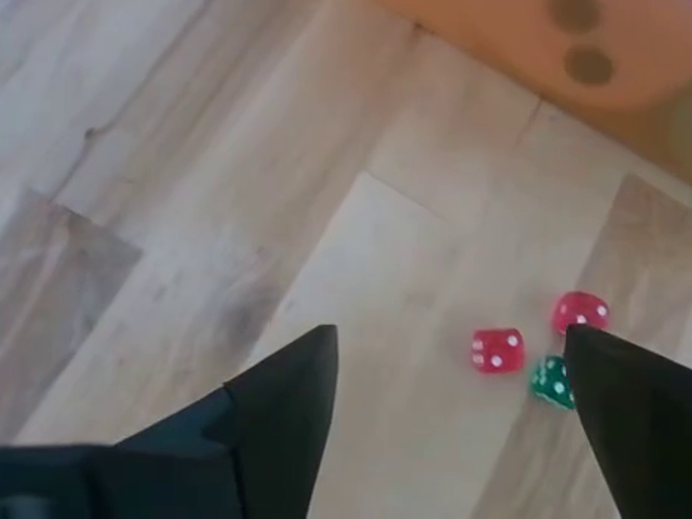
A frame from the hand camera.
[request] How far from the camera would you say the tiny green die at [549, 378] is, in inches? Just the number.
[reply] 6.2
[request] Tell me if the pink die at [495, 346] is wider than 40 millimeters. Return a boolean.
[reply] false
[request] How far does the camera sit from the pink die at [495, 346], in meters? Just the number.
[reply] 0.153
